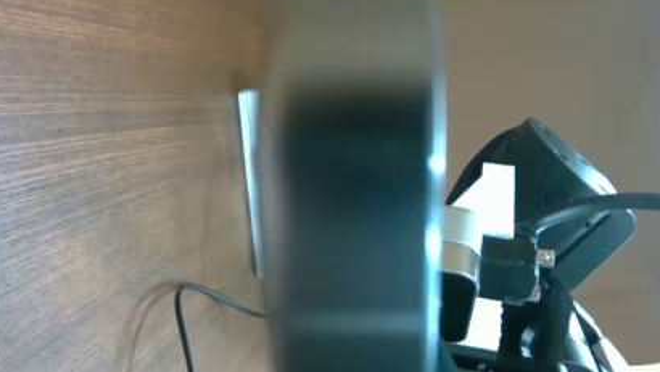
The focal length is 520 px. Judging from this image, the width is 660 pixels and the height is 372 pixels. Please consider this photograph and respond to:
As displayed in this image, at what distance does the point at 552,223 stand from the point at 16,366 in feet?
0.813

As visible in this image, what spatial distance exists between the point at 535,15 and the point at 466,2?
123mm

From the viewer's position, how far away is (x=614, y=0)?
83.5 cm

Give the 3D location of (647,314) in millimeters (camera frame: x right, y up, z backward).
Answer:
(594, -242, -935)

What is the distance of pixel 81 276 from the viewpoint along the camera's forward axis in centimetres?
29.9

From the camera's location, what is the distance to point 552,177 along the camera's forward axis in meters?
0.221

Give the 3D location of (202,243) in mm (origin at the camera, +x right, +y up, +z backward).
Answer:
(-104, -47, -448)

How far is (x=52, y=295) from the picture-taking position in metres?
0.277

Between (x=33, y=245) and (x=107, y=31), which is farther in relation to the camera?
(x=107, y=31)

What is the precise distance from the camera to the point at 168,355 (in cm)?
38.5

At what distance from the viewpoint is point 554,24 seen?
855 mm

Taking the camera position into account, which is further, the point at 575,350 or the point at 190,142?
the point at 190,142

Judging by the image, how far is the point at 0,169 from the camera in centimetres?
24.8

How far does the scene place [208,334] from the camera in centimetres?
45.0

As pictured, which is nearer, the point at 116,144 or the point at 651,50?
the point at 116,144

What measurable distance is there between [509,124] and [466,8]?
218 millimetres

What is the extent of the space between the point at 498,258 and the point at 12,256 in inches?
8.63

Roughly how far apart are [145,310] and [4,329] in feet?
0.379

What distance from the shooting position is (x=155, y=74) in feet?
1.266

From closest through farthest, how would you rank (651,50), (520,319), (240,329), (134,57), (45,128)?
(520,319) → (45,128) → (134,57) → (240,329) → (651,50)

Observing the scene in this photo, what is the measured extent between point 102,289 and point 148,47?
16.8 cm

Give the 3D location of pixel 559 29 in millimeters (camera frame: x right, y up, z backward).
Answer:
(399, 271, -856)

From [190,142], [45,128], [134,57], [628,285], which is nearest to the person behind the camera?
[45,128]
